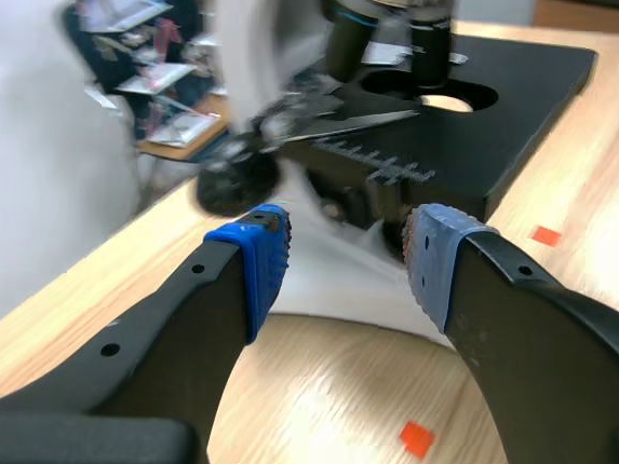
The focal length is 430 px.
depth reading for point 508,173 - 17 cm
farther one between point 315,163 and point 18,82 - Point 18,82
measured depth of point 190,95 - 137 cm
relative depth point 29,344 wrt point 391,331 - 6 cm
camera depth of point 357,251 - 31 cm
